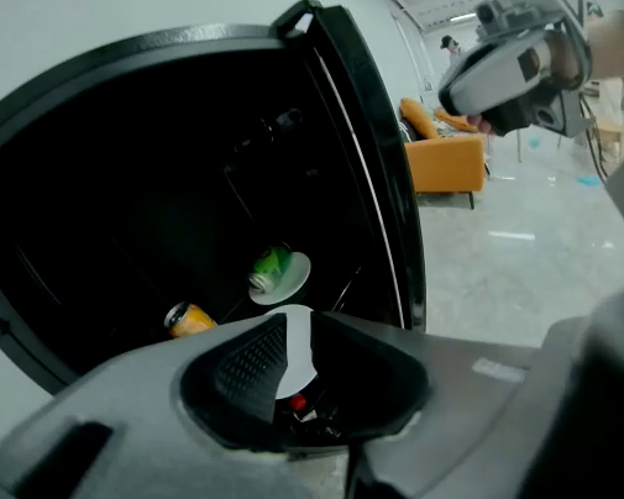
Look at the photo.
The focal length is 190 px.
**Question:** How far back from the lens is point [403, 98] in meters? Roughly is fine.
**Answer:** Estimated at 1.41 m.

**Question:** How far do you reckon point [352, 58] is from point [389, 199] in meters? Roughly is fine.
**Answer:** roughly 0.18 m

**Question:** the depth at point [445, 215] in meters? Roughly is fine.
**Answer:** Roughly 1.27 m from the viewpoint.

**Question:** Estimate the depth separation of point [430, 152] relative to point [335, 103]. In meters, please. Roughly is fine.
**Answer:** I'd say 0.91 m.

**Question:** Range to point [352, 58] in meters? Roughly is fine.
**Answer:** 0.14 m.

**Question:** Compute the depth of point [198, 330] in camera coordinates. In meters, please. Roughly is fine.
**Answer:** Point [198, 330] sits about 0.24 m away.

**Question:** How far would I have to move to get from point [335, 103] to point [403, 98] in a straight line in meters? Roughly is fine.
**Answer:** 2.01 m or so.

